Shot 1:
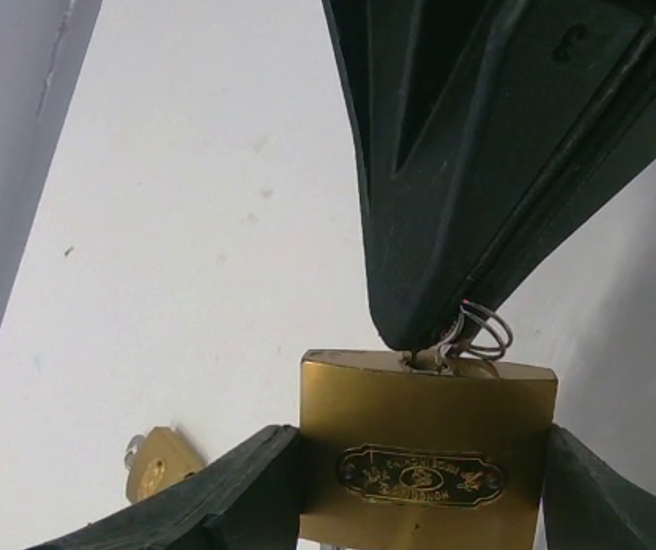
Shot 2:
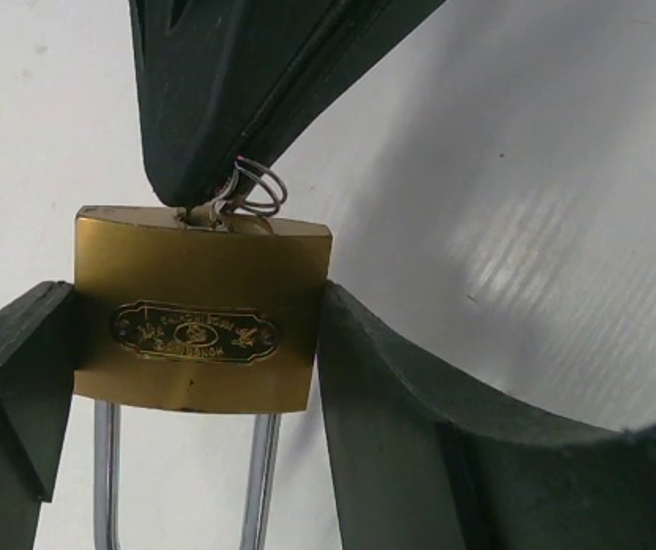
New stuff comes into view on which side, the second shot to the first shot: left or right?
left
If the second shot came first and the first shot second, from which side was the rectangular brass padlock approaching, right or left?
left
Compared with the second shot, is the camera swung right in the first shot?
no
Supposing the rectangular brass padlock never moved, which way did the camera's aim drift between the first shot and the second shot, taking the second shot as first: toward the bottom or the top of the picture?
the top
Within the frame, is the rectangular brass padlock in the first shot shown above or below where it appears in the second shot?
below
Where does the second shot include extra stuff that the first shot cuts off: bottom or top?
bottom
